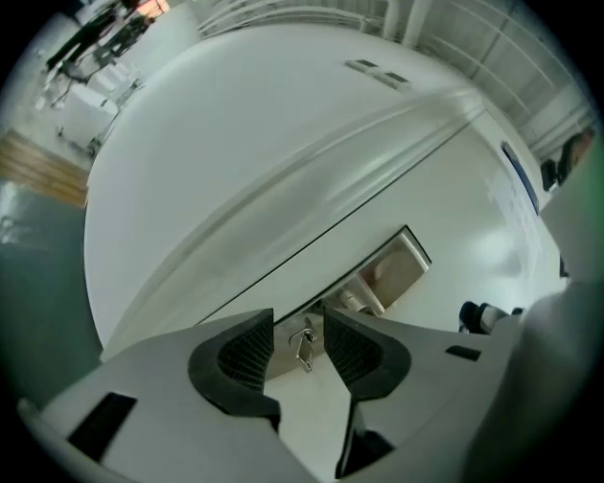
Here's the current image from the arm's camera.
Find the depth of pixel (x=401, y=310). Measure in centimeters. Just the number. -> 16.3
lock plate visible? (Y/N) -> Y
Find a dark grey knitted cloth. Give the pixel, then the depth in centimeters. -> no dark grey knitted cloth in view
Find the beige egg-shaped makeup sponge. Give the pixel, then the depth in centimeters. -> not found
